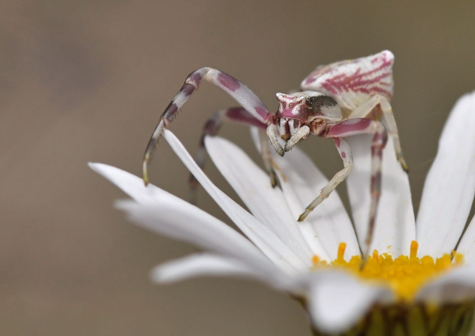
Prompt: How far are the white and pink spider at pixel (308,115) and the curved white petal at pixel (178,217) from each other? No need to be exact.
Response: 19 mm

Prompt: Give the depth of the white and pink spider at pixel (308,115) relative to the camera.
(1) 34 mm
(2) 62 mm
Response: (2)

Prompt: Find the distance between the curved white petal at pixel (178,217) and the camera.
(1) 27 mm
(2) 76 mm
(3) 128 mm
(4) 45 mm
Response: (4)

